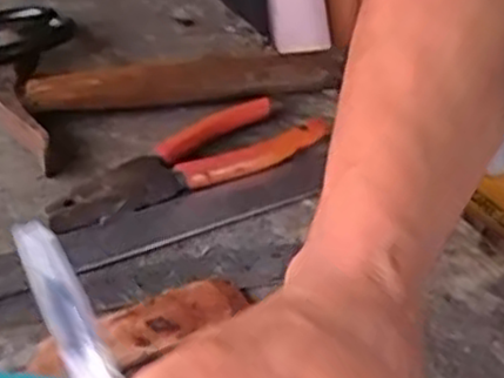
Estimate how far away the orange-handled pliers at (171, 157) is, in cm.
45.0
